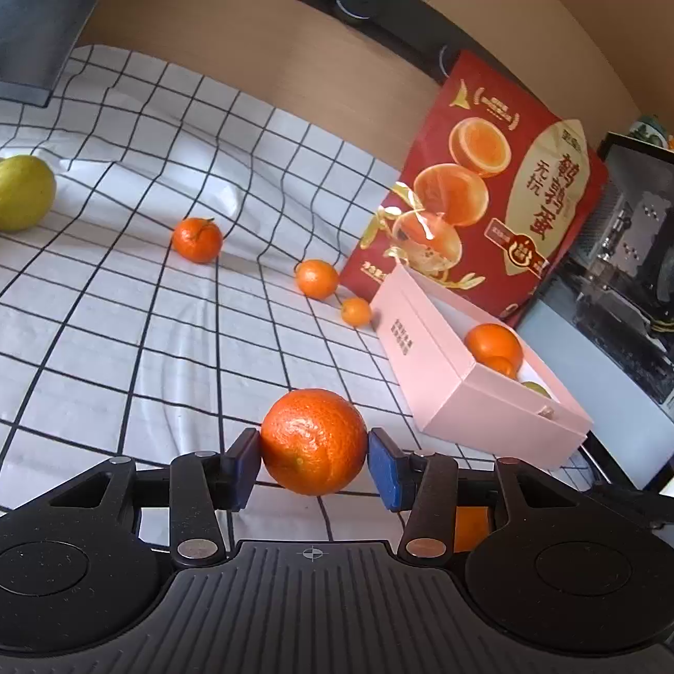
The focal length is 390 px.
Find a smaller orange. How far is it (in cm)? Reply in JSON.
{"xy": [317, 279], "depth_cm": 37.4}
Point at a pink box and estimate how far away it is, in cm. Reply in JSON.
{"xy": [461, 401], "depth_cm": 26.1}
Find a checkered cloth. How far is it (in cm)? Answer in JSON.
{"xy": [66, 345], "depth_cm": 17.2}
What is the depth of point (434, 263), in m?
0.423
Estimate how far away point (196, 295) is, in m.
0.281
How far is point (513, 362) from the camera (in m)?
0.401
